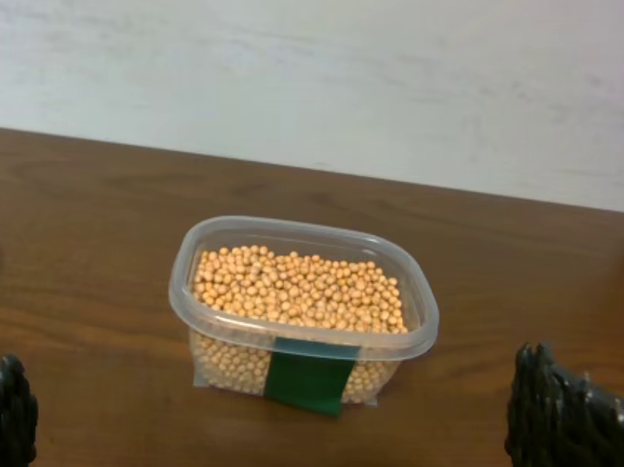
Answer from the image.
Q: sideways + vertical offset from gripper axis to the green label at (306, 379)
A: Right: 2.5 cm and down: 12.0 cm
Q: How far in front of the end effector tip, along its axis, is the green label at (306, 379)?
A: 14.7 cm
